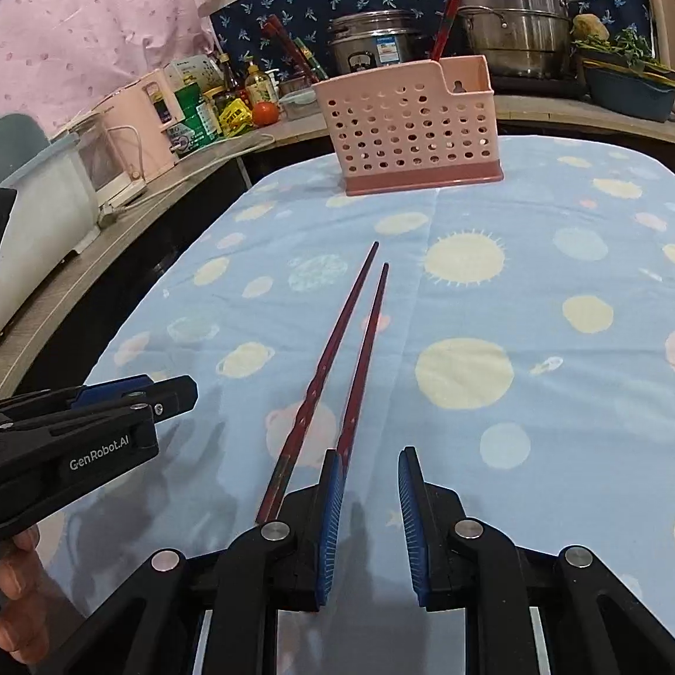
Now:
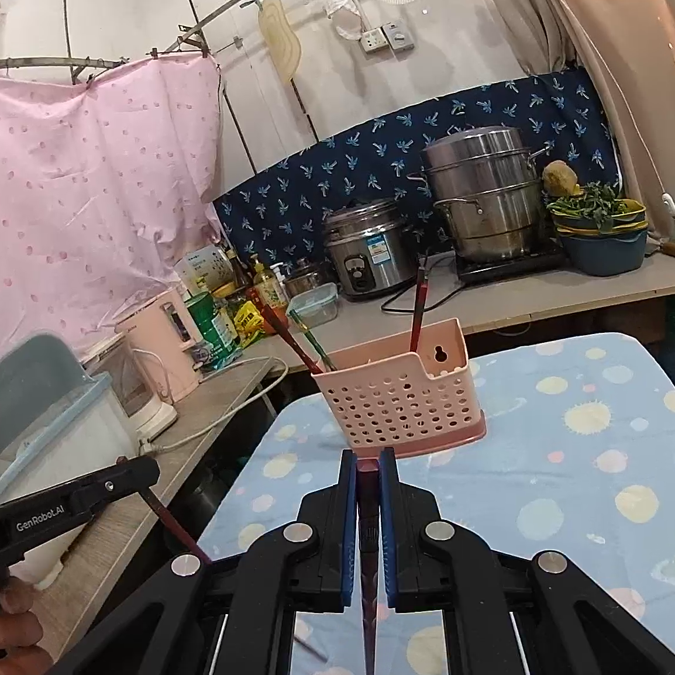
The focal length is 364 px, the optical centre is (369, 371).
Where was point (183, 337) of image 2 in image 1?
[164, 118]
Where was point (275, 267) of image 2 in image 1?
[269, 72]
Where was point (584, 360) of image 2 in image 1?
[606, 156]
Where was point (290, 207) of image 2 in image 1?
[294, 18]
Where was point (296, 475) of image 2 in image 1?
[274, 214]
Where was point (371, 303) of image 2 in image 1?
hidden
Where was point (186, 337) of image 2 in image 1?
[167, 118]
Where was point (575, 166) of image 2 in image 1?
[609, 27]
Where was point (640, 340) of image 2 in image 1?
hidden
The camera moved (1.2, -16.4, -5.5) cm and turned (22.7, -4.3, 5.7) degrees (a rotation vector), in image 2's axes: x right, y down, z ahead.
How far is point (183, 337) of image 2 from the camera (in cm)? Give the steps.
Match in image 1: (164, 118)
Lens distortion: too large to triangulate
Estimated depth ~ 81.7 cm
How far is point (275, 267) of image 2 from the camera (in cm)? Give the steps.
Match in image 1: (269, 72)
Lens distortion: too large to triangulate
Estimated depth ~ 125.3 cm
